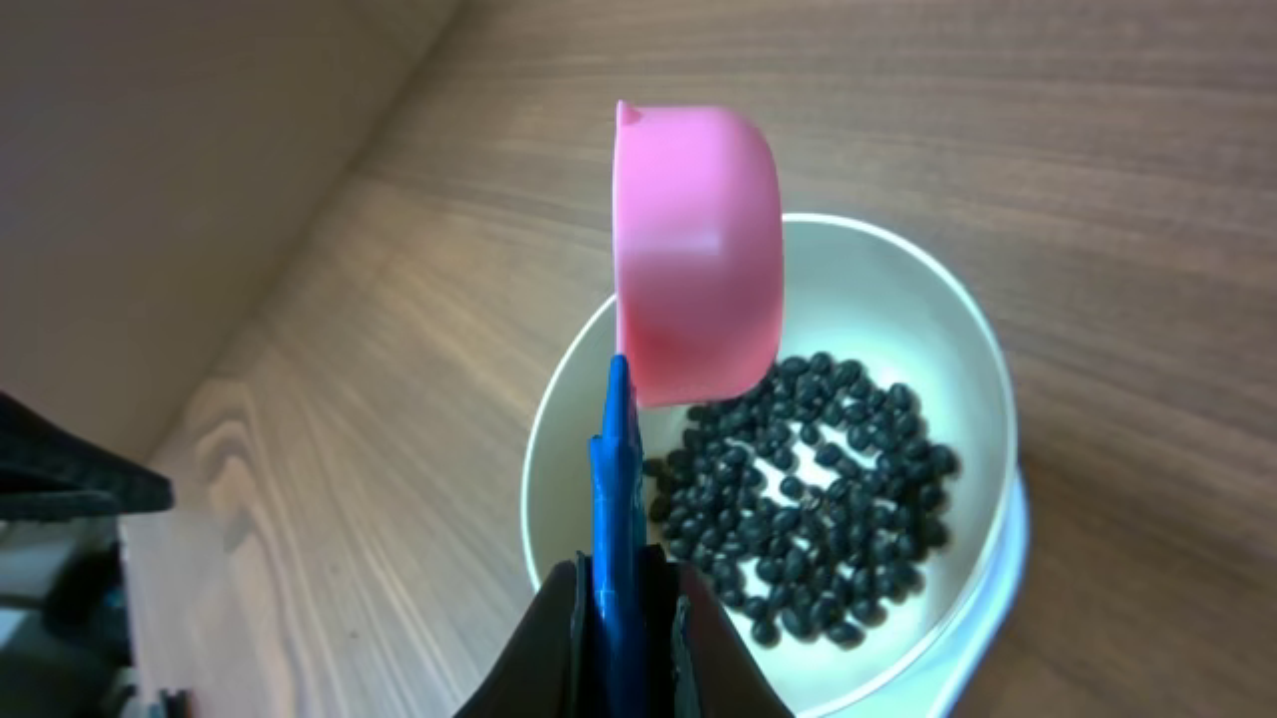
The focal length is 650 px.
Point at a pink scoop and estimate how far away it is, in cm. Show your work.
Pixel: (699, 262)
Opposite edges: (615, 254), (781, 254)
Span in pixels = 781 - 615 = 166 px
Real span: about 3.2 cm
Depth = focal length * real span / span in pixels = 650 * 3.2 / 166 = 12.5 cm
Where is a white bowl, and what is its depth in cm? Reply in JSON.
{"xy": [880, 308], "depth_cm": 23.0}
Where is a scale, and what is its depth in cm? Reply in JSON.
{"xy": [942, 675], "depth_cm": 21.3}
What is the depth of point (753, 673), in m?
0.064
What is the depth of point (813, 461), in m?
0.250
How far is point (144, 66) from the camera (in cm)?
66.7
